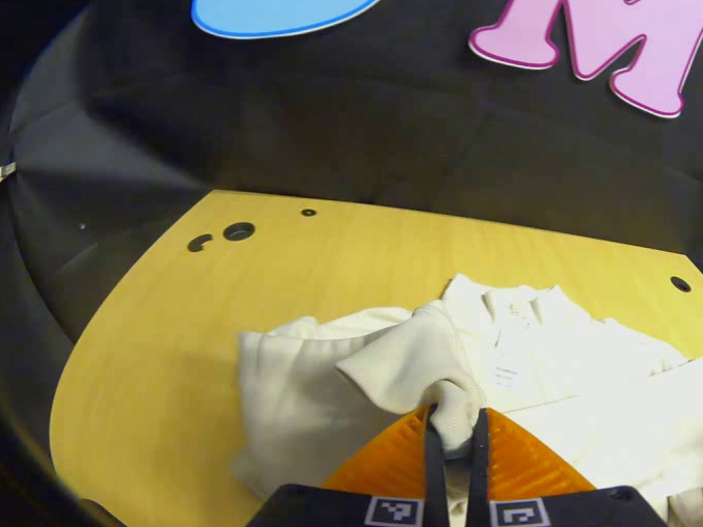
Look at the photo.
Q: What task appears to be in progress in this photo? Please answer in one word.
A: Folding
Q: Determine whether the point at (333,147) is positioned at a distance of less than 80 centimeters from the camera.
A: yes
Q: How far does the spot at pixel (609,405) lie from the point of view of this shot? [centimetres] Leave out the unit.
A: 24.1
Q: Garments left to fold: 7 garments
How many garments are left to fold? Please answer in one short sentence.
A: There are 7 garments left to fold.
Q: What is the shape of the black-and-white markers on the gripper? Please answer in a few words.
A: Roughly square
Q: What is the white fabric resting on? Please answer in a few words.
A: A light wooden surface
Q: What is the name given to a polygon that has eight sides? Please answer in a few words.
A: An octagon
